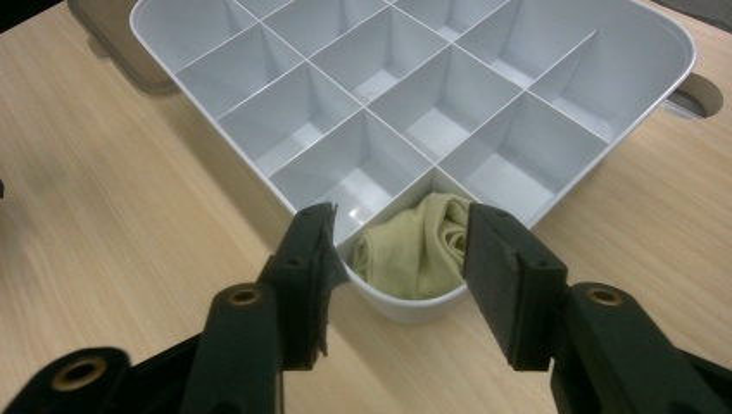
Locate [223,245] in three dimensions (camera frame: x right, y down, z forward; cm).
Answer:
(-10.1, 2.8, 26.8)

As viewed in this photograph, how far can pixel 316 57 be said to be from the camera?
0.882 ft

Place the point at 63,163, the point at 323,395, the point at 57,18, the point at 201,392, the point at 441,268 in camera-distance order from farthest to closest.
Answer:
the point at 57,18, the point at 63,163, the point at 323,395, the point at 441,268, the point at 201,392

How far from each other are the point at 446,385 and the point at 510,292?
16.3 centimetres

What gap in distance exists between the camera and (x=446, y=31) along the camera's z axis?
343 millimetres

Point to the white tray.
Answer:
[214, 104]

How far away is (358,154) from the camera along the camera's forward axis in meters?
0.270

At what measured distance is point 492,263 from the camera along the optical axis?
8.4cm

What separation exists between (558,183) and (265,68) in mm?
244

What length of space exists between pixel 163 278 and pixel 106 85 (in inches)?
8.69

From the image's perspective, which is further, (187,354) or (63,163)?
(63,163)

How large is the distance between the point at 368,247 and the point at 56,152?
1.014 feet

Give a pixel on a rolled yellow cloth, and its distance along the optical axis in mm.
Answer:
(418, 250), 203 mm

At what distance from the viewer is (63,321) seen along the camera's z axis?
0.832 ft

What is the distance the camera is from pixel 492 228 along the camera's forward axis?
0.085 meters

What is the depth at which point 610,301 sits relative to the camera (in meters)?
0.066

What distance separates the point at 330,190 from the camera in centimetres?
27.5

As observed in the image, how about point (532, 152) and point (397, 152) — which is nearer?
point (397, 152)

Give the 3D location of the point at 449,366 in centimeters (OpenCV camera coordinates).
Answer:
(4.9, 9.3, 21.7)
